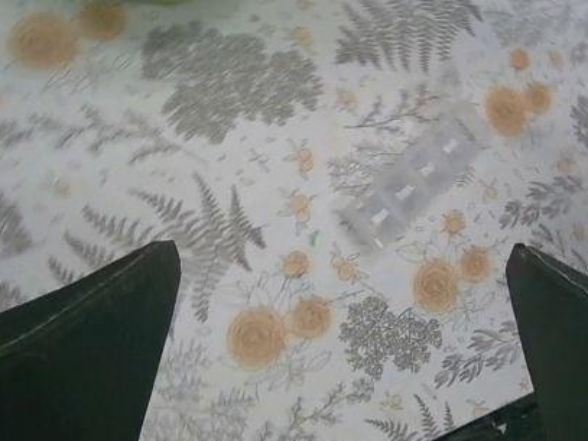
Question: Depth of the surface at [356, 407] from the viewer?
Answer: 40.9cm.

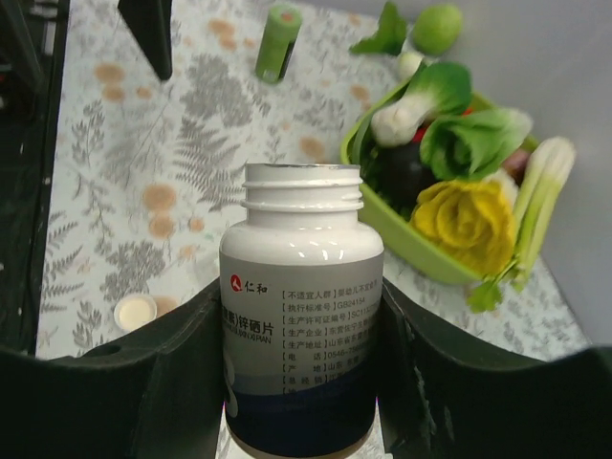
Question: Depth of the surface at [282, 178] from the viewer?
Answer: 9.9cm.

